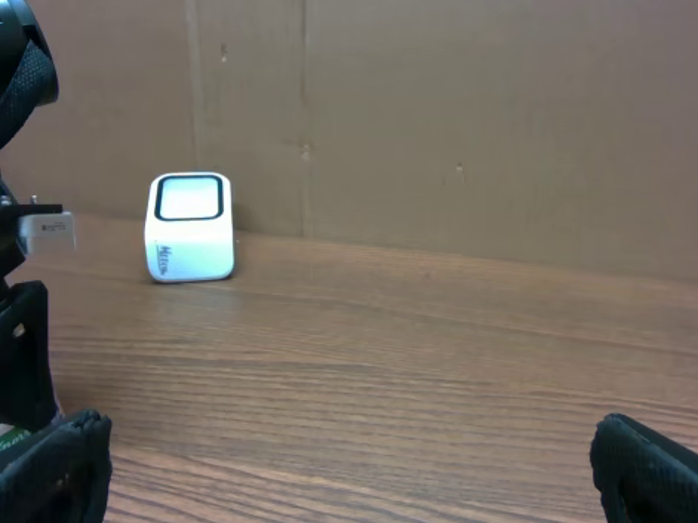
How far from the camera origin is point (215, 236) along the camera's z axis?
1.686ft

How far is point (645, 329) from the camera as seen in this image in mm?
477

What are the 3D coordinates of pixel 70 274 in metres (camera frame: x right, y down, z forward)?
(-0.305, 0.015, 0.534)

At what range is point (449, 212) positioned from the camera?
605mm

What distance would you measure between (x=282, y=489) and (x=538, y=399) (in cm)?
21.0

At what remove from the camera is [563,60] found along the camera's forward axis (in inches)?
20.01

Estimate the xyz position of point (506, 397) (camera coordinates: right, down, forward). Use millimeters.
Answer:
(125, 108, 377)

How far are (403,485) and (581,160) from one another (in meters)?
0.428

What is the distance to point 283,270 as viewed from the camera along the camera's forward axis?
0.565m

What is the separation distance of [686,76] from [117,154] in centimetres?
69.5

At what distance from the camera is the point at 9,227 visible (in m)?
0.266

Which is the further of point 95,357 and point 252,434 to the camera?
point 95,357

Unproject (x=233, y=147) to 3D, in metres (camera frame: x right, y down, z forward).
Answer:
(-0.148, -0.147, 0.624)

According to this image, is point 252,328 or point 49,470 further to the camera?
point 252,328

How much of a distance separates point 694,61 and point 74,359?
65.8 cm

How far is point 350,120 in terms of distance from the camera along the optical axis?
581 mm

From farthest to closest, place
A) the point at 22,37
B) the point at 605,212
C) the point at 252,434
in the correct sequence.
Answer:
the point at 605,212
the point at 252,434
the point at 22,37

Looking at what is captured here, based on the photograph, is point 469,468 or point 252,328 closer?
point 469,468

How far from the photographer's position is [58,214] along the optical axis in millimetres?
298

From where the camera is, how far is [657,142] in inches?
20.63

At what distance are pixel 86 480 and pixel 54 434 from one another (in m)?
0.014

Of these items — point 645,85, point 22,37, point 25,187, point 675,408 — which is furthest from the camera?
point 25,187

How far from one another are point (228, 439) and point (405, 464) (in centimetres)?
12.1
